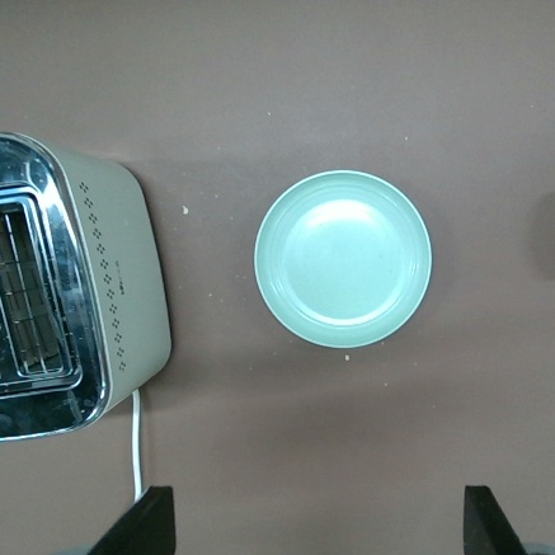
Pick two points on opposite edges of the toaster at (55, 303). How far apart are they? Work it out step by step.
Actual size ~ 23.8 cm
Opposite edges: (55, 146), (55, 433)
Size in pixels = 433 - 146 = 287 px
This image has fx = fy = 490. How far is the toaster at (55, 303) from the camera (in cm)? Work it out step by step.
Distance from the camera = focal length * actual size / size in pixels = 490 * 23.8 / 287 = 40.6 cm
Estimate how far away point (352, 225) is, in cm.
56.3
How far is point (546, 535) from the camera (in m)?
0.64
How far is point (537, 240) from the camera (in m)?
0.58
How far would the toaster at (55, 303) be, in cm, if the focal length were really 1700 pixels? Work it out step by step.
Distance from the camera = focal length * actual size / size in pixels = 1700 * 23.8 / 287 = 141.0 cm
